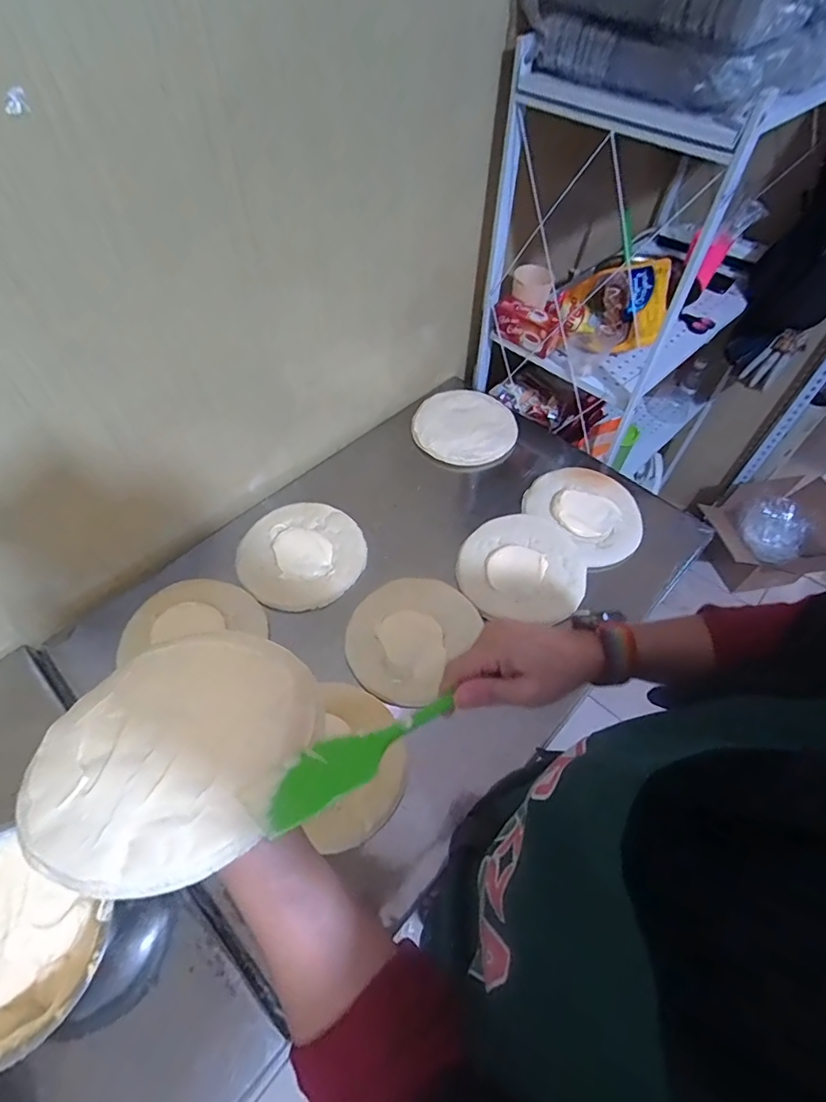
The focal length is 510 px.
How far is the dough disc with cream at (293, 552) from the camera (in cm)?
82.9
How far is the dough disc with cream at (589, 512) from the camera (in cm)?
86.6
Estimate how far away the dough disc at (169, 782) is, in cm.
35.0
